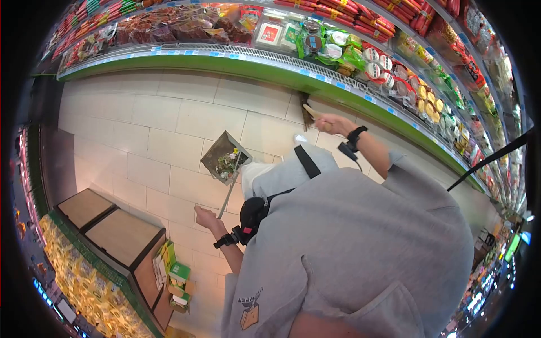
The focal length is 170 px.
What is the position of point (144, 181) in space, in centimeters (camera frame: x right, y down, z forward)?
(-136.1, 10.7, 143.7)

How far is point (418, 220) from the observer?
0.14m

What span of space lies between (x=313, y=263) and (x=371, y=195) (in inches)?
5.02

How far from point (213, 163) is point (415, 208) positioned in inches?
44.48

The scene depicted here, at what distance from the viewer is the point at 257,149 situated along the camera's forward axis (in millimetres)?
1388

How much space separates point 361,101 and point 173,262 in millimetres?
2415

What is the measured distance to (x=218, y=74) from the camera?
1.22 meters

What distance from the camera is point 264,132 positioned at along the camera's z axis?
135.3 centimetres

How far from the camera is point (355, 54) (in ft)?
2.40

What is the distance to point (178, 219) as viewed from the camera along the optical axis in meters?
1.56

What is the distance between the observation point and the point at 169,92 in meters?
1.28

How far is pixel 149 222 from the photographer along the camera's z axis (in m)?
1.55

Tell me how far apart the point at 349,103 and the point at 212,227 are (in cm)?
111.0

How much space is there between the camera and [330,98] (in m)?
1.12

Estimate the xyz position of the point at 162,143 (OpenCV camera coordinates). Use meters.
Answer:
(-1.056, -0.264, 1.379)

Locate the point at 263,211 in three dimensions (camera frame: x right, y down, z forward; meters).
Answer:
(-0.031, 0.107, 0.449)

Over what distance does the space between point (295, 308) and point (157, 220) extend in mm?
1994
